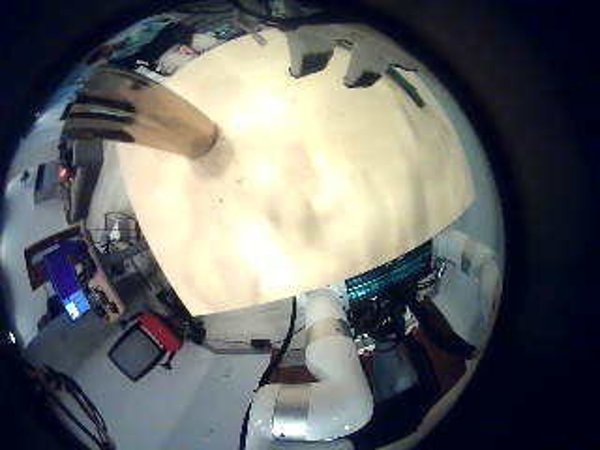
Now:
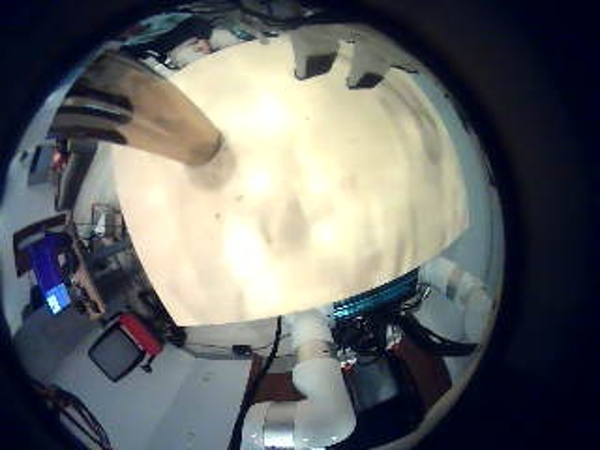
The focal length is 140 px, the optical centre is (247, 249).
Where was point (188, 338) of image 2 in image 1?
[207, 334]
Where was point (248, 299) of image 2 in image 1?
[260, 281]
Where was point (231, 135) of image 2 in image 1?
[229, 129]
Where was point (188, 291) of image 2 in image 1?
[200, 279]
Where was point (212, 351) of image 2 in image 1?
[231, 347]
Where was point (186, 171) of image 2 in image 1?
[188, 163]
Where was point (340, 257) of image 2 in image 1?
[347, 231]
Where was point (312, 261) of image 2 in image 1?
[318, 237]
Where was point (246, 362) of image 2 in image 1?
[265, 357]
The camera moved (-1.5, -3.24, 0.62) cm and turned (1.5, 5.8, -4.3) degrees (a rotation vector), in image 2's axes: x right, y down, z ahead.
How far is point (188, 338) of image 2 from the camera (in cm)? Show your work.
Match in image 1: (207, 334)
Lens distortion: too large to triangulate
Depth ≈ 155.3 cm
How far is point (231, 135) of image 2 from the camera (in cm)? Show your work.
Match in image 1: (229, 129)
Lens distortion: too large to triangulate
Depth ≈ 22.6 cm
